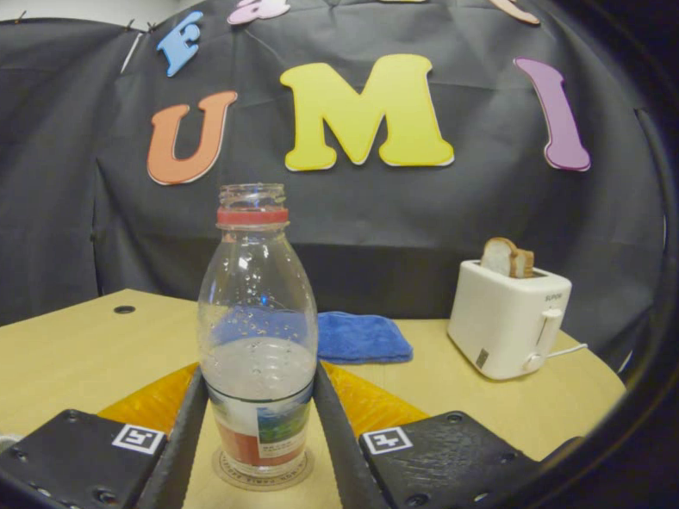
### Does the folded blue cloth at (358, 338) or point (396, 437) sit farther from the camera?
folded blue cloth at (358, 338)

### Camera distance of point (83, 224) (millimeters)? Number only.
628

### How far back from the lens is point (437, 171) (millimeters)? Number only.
528

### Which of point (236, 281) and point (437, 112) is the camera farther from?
point (437, 112)

